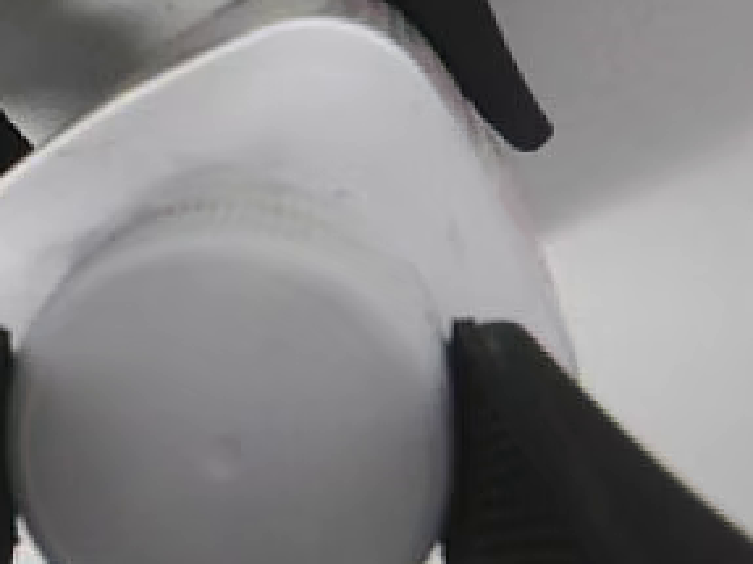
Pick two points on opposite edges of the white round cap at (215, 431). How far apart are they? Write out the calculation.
True span ≈ 3.7 cm
Edge pixels: (11, 431), (449, 431)
Span in the image = 449 − 11 = 438 px
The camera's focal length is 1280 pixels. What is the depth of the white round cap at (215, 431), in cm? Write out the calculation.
Distance = focal length × true span ÷ span in the image = 1280 × 3.7 ÷ 438 = 10.8 cm
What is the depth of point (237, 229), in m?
0.106
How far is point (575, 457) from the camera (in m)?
0.092
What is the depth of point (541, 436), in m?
0.095
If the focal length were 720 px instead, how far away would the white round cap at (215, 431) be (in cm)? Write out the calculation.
Distance = focal length × true span ÷ span in the image = 720 × 3.7 ÷ 438 = 6.1 cm
